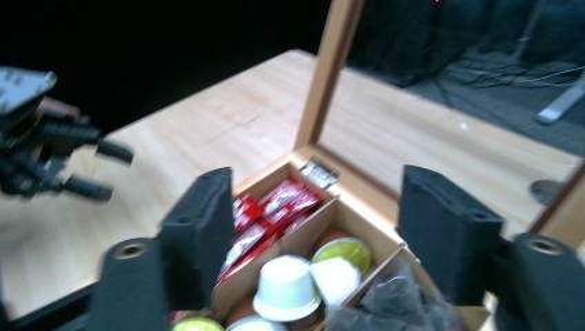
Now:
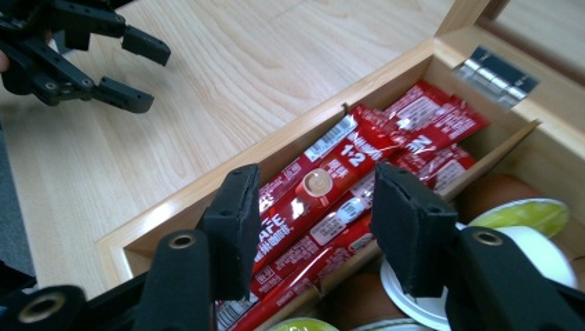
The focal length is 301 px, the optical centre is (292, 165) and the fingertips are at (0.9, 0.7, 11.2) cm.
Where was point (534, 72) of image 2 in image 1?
[338, 168]
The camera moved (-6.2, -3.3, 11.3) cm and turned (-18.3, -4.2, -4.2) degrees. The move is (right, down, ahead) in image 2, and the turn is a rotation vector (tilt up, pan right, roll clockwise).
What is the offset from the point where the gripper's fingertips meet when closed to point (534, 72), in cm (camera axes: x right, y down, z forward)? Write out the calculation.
Match in image 1: (338, 168)
Lens distortion: small
Without the rotation = (338, 168) rotated by (18.3, 4.2, 4.2) degrees = (367, 73)
Shift in x = 367 − 534 = -167 px
Pixels from centre = 367 − 292 = 75 px
Depth = (focal length × move right − pixels from centre × move ahead) / shift = (301 × (-6.2) − 75 × 11.3) / (-167) = (-1866.2 − 847.5) / (-167) = -2713.7 / (-167) = 16.2 cm
Right of the camera ≈ 13.2 cm
Down from the camera ≈ -5.1 cm
From the fingertips = (right, down, depth) − fingertips = (13.2, -5.1, 16.2) − (0.9, 0.7, 11.2) = (12.3, -5.8, 5.0) cm
Is that point where the fingertips would close? no
